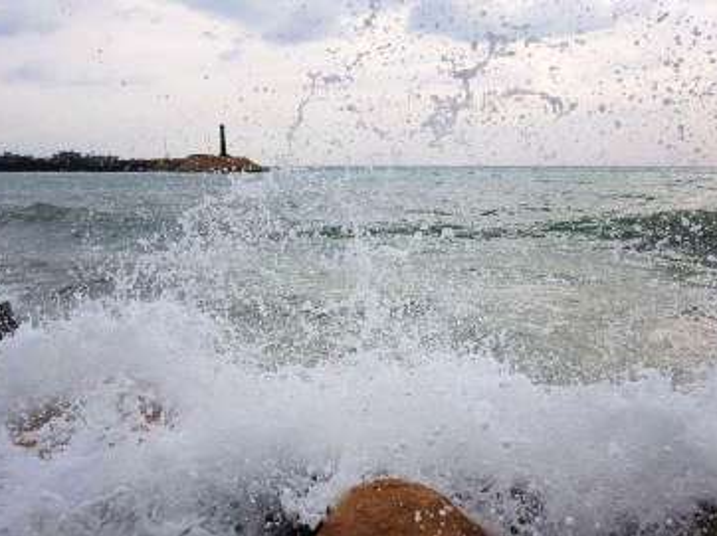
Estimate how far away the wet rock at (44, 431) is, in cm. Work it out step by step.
Edges: (9, 426), (73, 426)
True span ≈ 31.2 cm
Apparent span = 73 - 9 = 64 px
Focal length ≈ 760 px
Depth = focal length · true span / apparent span = 760 · 31.2 / 64 = 370.5 cm
